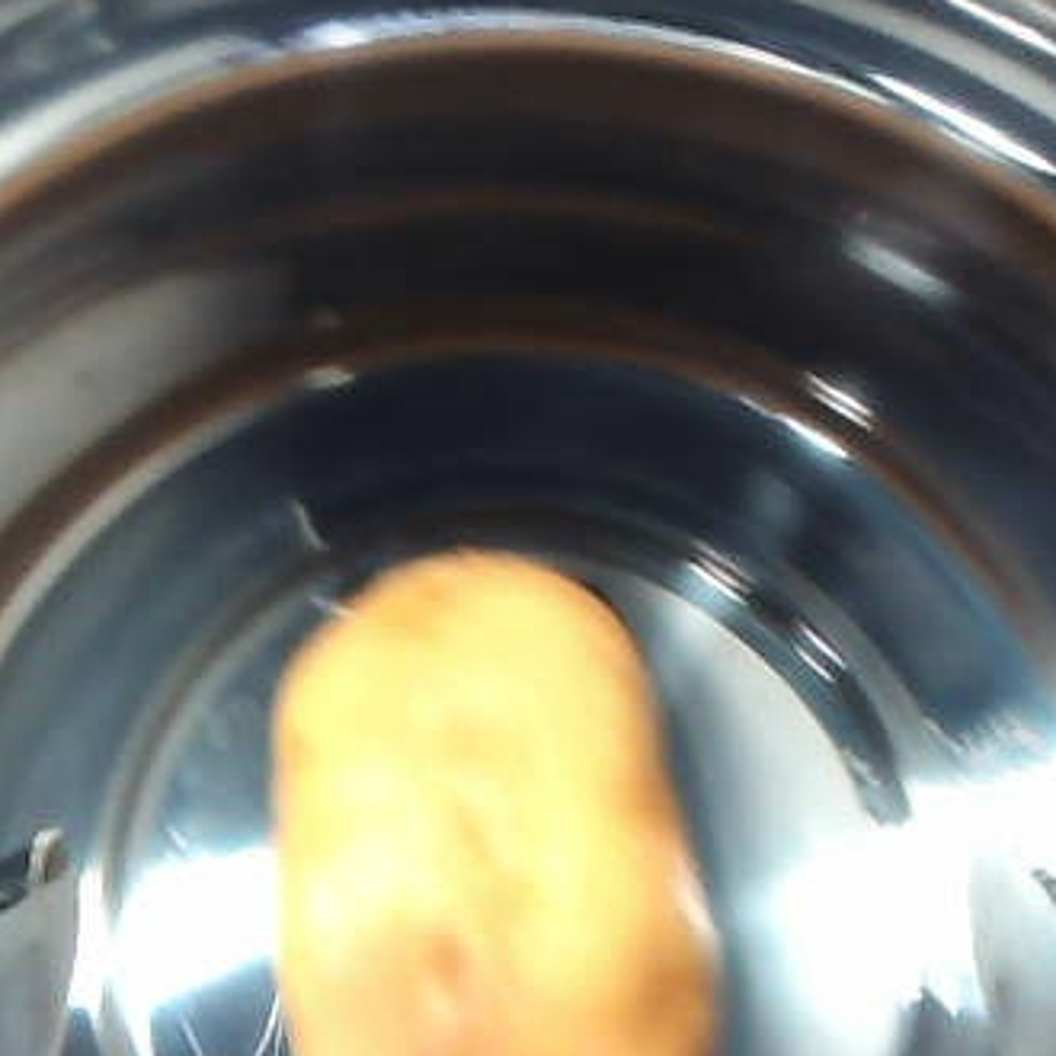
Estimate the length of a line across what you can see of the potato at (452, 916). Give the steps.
Real size ≈ 5.4 cm
Edges: (282, 919), (704, 912)
Size in pixels = sqrt((704 - 282)^2 + (919 - 912)^2) = 422 px
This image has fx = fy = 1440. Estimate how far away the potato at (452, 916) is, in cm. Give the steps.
Depth = focal length * real size / size in pixels = 1440 * 5.4 / 422 = 18.4 cm
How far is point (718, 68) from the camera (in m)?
0.19
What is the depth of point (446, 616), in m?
0.19
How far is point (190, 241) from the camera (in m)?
0.20
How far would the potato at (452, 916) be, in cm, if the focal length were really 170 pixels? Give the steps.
Depth = focal length * real size / size in pixels = 170 * 5.4 / 422 = 2.2 cm
